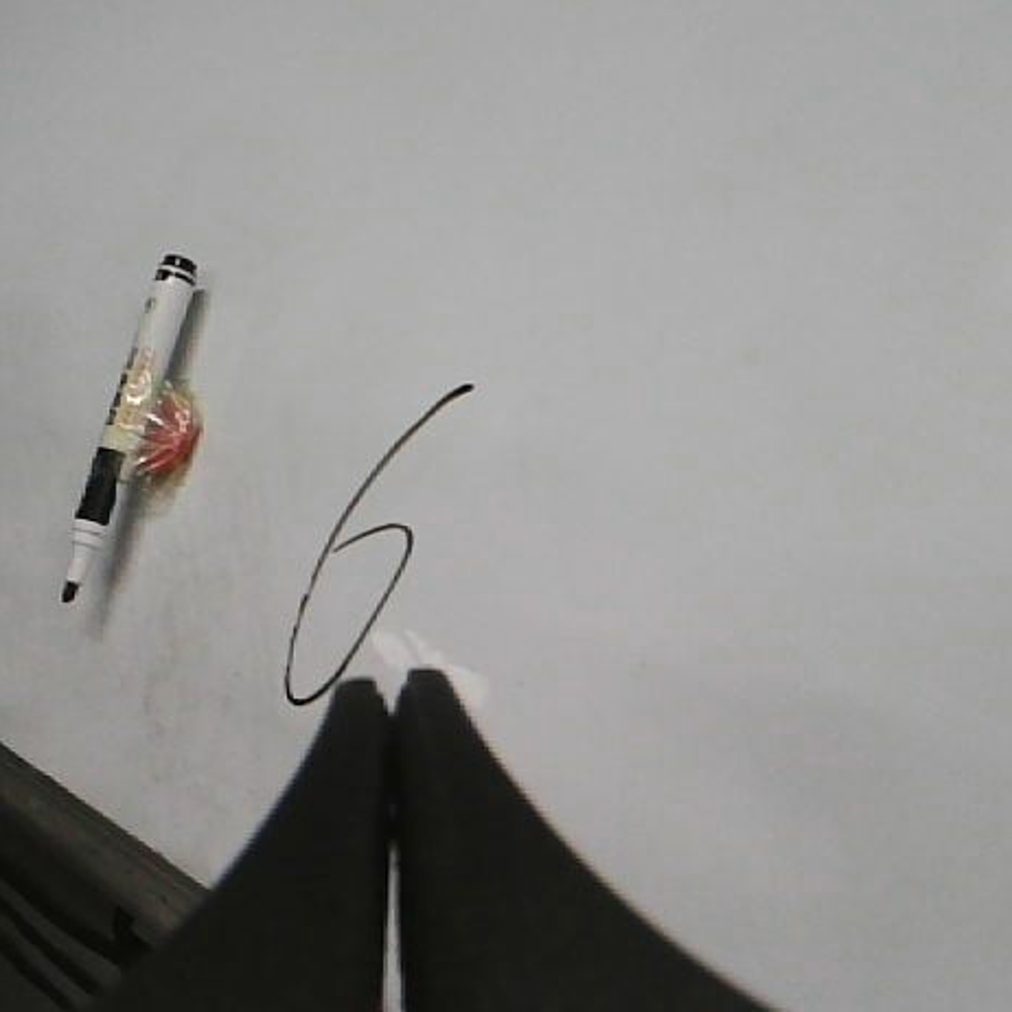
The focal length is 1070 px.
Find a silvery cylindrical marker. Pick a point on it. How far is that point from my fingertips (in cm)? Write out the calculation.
Where the fingertips would meet: pixel (398, 756), depth: about 11.7 cm
Silvery cylindrical marker: pixel (143, 380), depth: about 40.8 cm
Forward = object depth - fingertip depth = 40.8 - 11.7 = 29.1 cm
Right of the fingertips: about -9.5 cm
Down from the fingertips: about -6.4 cm
Total distance = sqrt(forward^2 + right^2 + down^2) = sqrt(29.1^2 + (-9.5)^2 + (-6.4)^2) = 31.3 cm
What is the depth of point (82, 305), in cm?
48.3
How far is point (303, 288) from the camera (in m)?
0.404
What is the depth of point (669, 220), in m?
0.320
